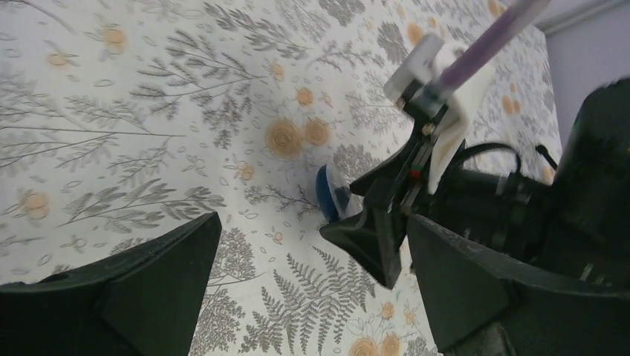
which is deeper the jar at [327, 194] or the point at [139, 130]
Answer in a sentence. Comparing the jar at [327, 194] with the point at [139, 130], the object at greater depth is the jar at [327, 194].
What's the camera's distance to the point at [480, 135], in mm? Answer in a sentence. In this image, the depth of the point at [480, 135] is roughly 526 mm.
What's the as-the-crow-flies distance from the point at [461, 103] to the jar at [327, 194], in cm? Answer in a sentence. distance from the point at [461, 103] to the jar at [327, 194] is roughly 17.9 cm
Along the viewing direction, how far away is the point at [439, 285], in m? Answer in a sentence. The distance from the camera to the point at [439, 285] is 0.110 m.
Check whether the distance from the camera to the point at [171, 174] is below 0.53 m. Yes.
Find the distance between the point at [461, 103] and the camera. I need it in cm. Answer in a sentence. Seen from the camera, the point at [461, 103] lies at a depth of 15.4 cm.
